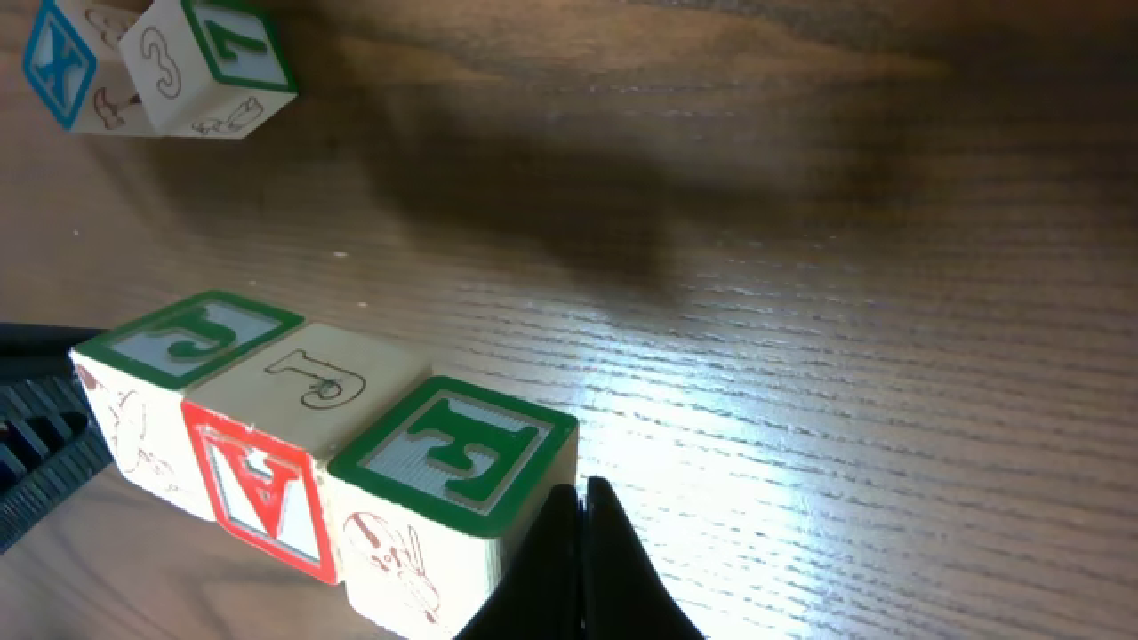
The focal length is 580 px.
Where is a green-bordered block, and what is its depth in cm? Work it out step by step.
Pixel: (152, 358)
Edges: (124, 474), (207, 291)
Apparent size = √((207 - 124)² + (474 - 291)²) = 201 px
Real size ≈ 3.9 cm
Distance from the camera = focal length × real size / apparent size = 580 × 3.9 / 201 = 11.3 cm
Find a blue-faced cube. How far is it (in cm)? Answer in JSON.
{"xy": [77, 73], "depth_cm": 17.3}
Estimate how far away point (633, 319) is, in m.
0.152
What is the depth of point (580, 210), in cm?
15.1
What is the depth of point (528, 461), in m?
0.090
